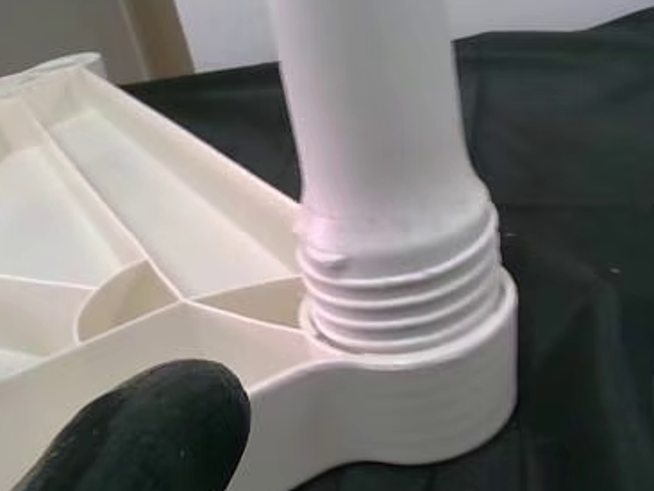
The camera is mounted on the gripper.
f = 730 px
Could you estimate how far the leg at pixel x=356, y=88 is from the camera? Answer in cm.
14.9 cm
